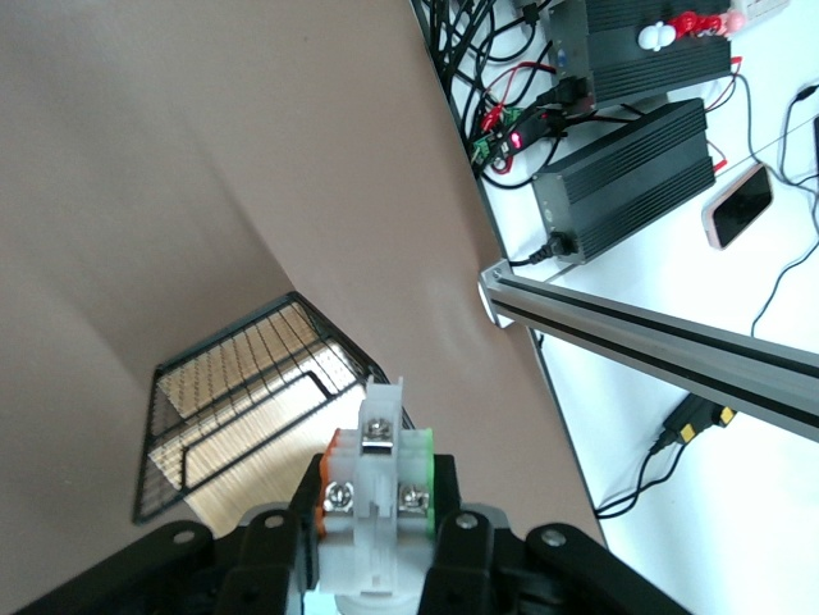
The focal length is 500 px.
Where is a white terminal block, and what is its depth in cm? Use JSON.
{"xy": [376, 545], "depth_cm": 12.7}
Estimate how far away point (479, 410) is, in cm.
65.2
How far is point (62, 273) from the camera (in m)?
0.432
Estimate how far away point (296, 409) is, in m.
0.321
